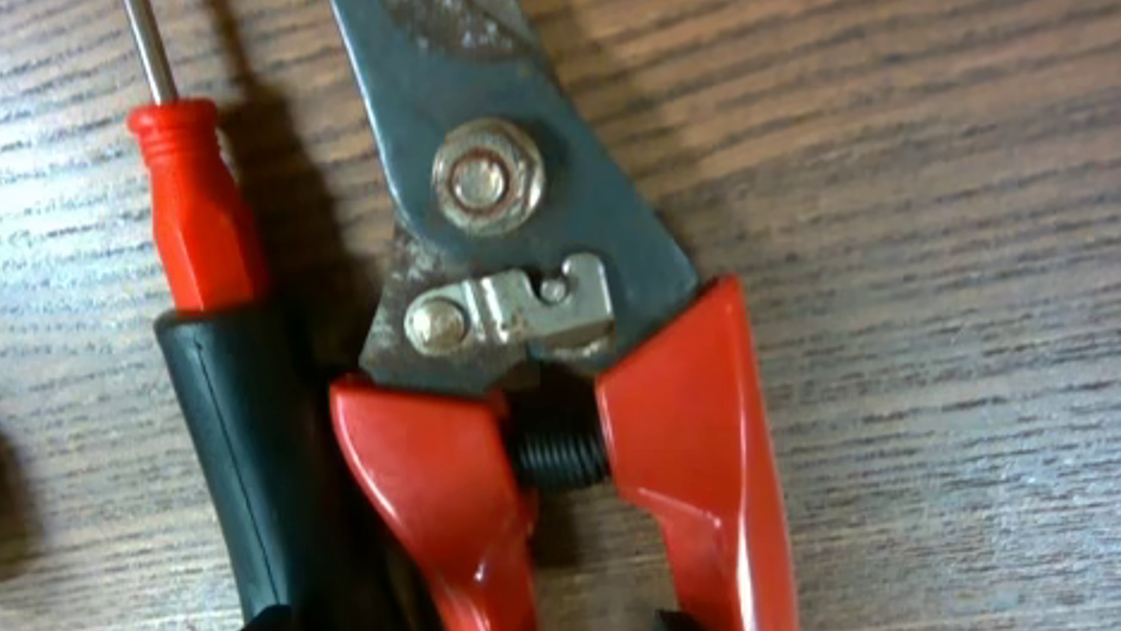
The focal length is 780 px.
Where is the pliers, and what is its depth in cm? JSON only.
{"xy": [543, 271], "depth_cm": 8.6}
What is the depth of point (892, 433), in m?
0.10
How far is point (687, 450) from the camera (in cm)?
8.6
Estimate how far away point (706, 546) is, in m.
0.09
